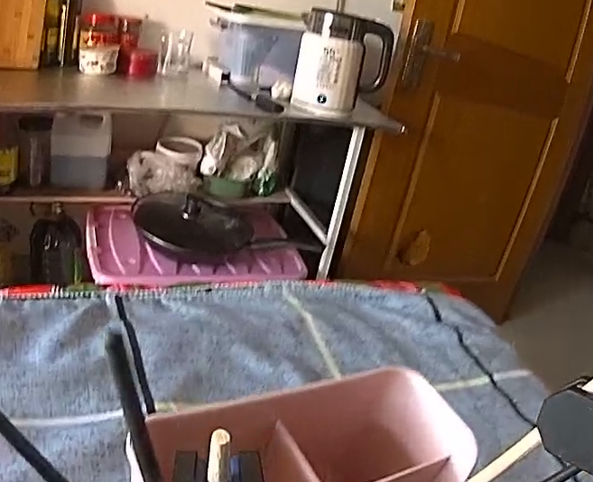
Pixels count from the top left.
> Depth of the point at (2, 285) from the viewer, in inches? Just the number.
54.0
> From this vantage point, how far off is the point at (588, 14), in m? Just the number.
1.475
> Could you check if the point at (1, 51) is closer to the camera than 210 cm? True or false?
True.
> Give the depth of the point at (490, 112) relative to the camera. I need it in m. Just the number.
1.527
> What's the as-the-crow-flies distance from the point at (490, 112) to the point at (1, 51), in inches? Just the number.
52.4
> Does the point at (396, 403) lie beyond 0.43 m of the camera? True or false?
False.
